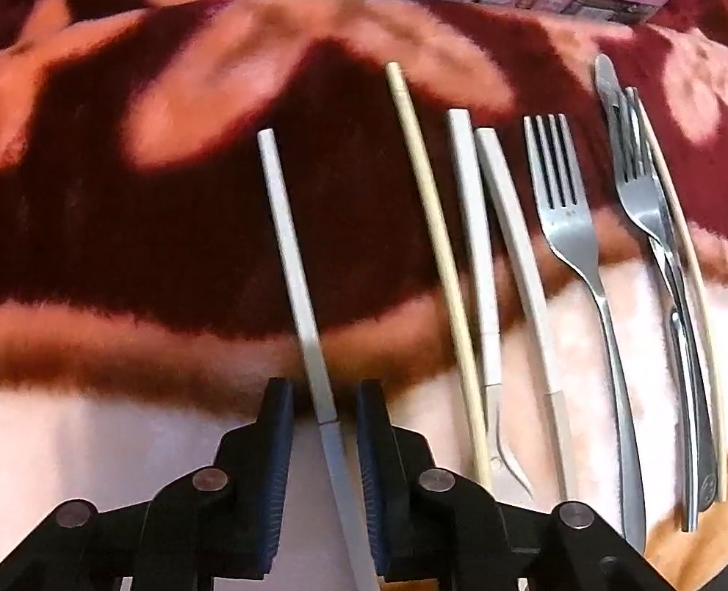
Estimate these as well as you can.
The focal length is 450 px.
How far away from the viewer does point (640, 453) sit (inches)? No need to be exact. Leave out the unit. 5
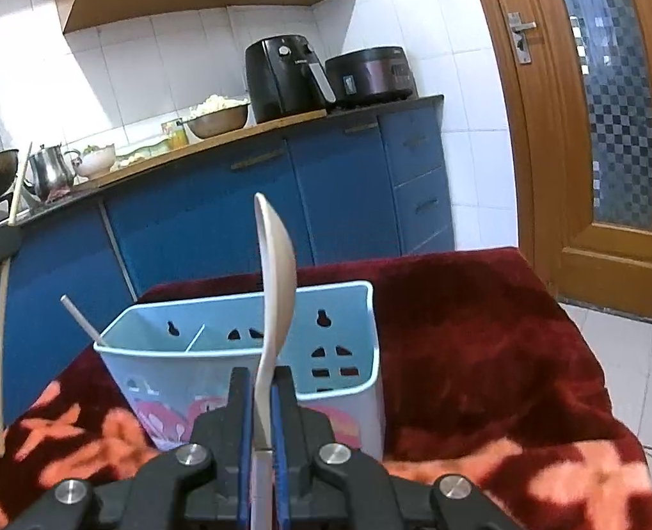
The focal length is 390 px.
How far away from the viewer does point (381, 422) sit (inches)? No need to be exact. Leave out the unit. 10
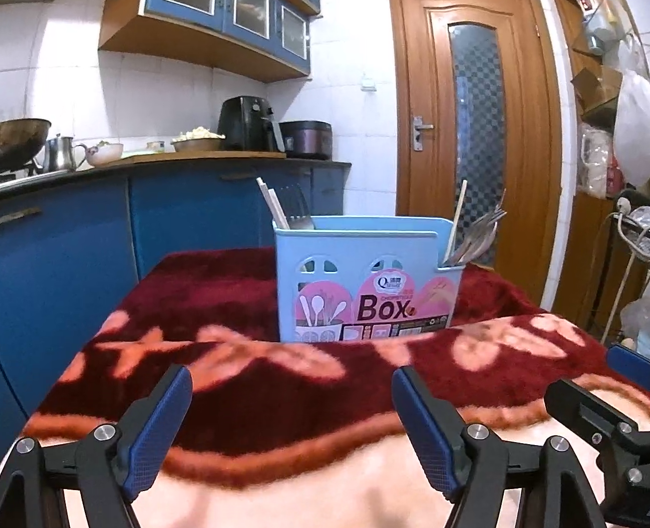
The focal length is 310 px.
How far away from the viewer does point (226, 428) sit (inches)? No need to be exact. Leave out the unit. 7
